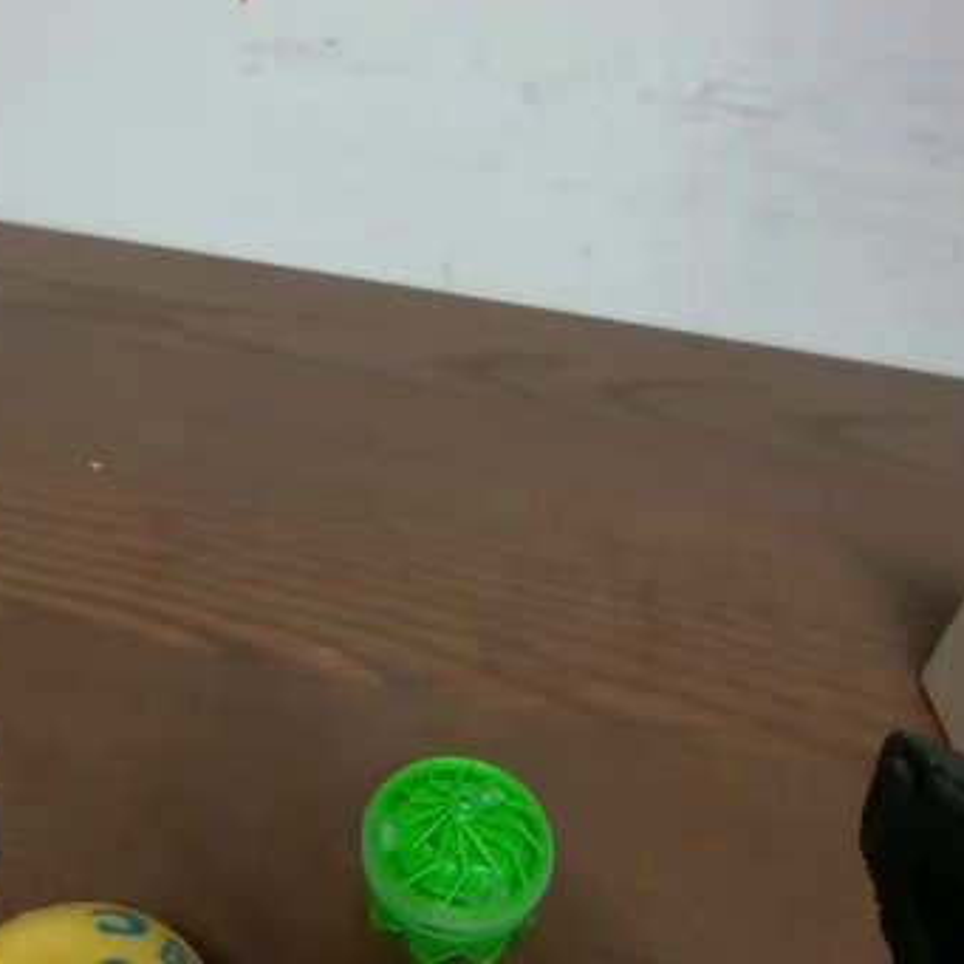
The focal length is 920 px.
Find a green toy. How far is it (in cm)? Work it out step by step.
Pixel: (456, 838)
Edge pixels: (363, 860), (552, 860)
Size in pixels = 552 − 363 = 189 px
True size ≈ 5.0 cm
Distance from the camera = focal length × true size / size in pixels = 920 × 5.0 / 189 = 24.3 cm
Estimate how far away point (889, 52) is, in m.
0.496
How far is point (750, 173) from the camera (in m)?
0.540
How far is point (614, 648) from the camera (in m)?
0.348
